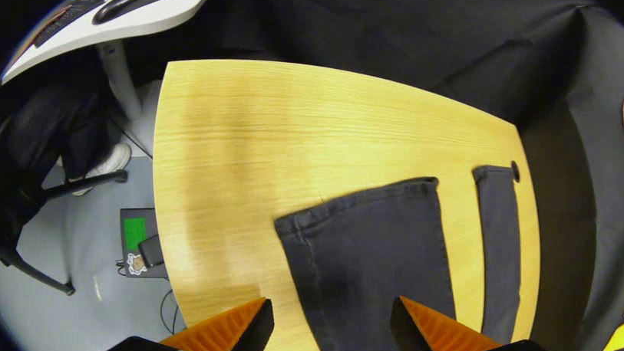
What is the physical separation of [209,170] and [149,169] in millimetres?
874

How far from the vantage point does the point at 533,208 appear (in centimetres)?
43.0

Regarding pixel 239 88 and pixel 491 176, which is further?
pixel 491 176

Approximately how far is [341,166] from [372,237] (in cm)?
7.4

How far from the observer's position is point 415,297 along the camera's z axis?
0.197 meters

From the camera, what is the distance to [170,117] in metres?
0.163

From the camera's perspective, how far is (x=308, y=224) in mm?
178

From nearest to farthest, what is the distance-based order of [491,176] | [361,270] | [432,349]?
[432,349]
[361,270]
[491,176]

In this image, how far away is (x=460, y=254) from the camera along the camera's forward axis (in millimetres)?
245

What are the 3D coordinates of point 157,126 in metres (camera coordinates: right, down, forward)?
(-0.117, -0.046, 0.157)

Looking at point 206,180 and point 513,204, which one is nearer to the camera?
point 206,180

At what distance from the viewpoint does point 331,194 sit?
0.653ft

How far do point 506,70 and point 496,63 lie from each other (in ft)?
0.126

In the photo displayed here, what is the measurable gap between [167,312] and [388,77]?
47.74 inches

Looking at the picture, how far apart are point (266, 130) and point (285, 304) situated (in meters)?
0.152

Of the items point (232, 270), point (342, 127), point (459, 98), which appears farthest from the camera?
point (459, 98)

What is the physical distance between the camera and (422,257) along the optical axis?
0.702 ft

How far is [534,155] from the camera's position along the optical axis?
47.5 cm

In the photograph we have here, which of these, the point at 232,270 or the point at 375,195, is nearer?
the point at 232,270

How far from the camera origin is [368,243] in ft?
0.637

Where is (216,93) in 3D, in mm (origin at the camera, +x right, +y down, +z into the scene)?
(-80, -80, 185)

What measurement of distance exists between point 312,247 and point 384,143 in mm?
140

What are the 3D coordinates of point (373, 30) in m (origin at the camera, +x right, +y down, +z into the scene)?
(0.159, -0.494, 0.590)
